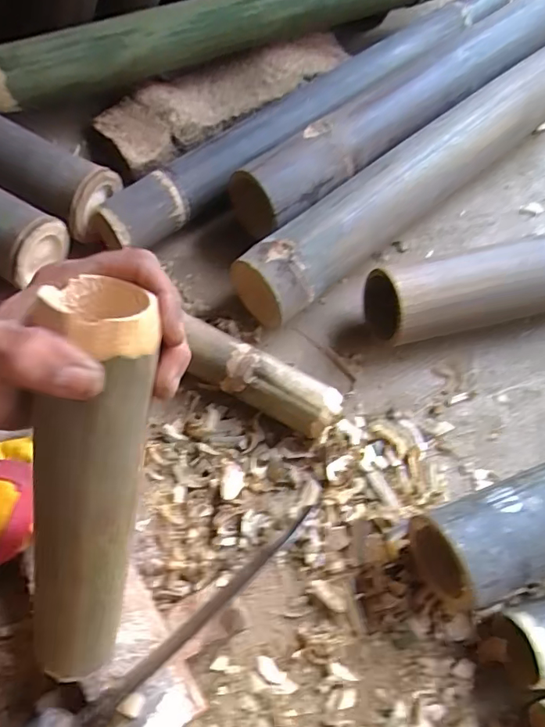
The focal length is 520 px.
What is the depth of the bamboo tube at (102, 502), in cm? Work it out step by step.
Opposite edges: (95, 274), (97, 672)
Actual span ≈ 20.7 cm
Apparent span = √((97 - 95)² + (672 - 274)²) = 398 px
Depth = focal length × actual span / apparent span = 520 × 20.7 / 398 = 27.0 cm
